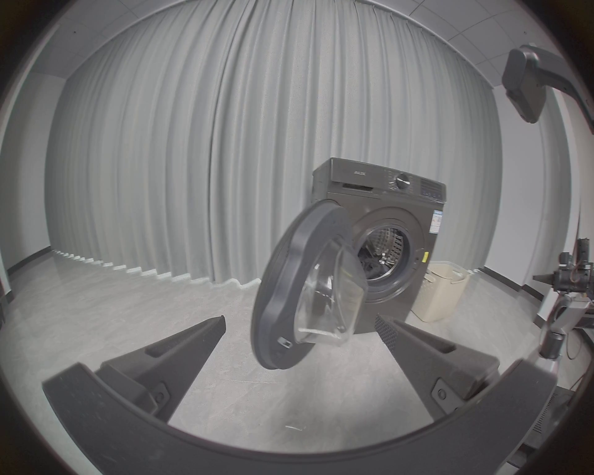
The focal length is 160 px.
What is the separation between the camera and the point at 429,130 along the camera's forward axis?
37.47 inches

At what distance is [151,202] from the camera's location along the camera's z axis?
920 mm

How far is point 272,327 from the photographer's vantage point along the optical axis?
230 mm

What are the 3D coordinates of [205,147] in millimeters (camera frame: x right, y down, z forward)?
(-582, -574, 861)

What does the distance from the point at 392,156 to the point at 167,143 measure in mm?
1648

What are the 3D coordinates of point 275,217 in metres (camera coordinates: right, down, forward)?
(-0.143, -0.131, 1.087)

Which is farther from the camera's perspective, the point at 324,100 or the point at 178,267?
the point at 178,267

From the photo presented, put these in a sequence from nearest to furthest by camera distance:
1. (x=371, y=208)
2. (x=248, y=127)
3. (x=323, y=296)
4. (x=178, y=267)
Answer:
(x=323, y=296), (x=371, y=208), (x=248, y=127), (x=178, y=267)

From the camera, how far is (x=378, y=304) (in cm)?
71.0

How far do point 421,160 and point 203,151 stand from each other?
5.388 ft

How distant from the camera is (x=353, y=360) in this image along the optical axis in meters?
0.62

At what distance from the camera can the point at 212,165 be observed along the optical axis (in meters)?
0.89

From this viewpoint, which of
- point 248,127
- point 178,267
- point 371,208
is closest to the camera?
point 371,208

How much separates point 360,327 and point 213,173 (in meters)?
1.25

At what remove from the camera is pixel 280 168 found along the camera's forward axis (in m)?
1.00

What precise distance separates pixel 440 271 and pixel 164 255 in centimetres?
217.6

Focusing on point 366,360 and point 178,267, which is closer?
point 366,360

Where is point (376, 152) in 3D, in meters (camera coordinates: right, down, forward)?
(0.576, -0.612, 1.013)

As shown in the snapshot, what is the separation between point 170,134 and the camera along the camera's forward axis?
80.9 centimetres

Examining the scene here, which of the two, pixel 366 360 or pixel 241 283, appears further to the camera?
pixel 241 283

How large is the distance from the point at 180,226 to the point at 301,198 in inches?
35.79

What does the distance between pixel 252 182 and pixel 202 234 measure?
1.683 ft

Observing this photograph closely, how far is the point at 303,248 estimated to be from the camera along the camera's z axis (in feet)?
0.84
